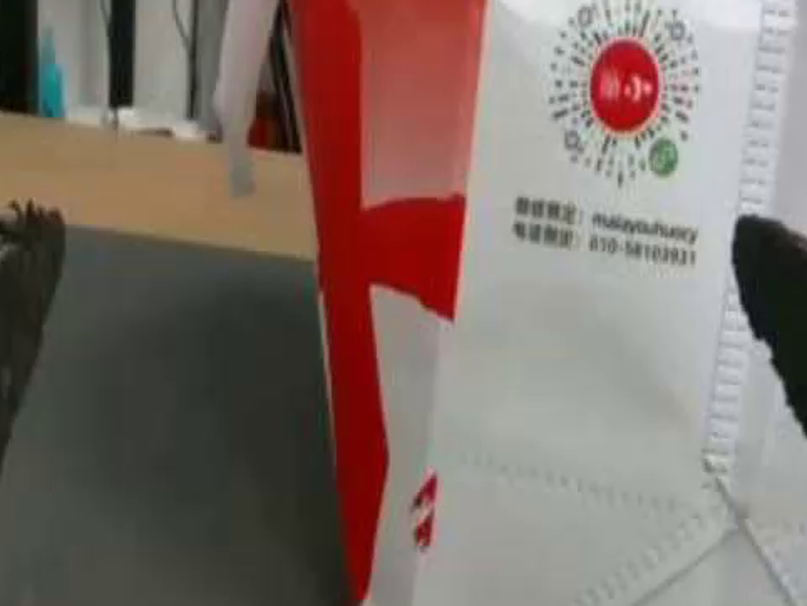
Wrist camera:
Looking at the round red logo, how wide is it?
0.022 m.

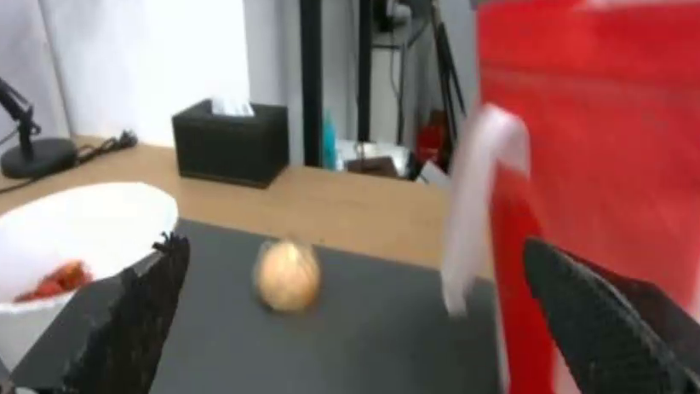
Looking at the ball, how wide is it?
0.084 m.

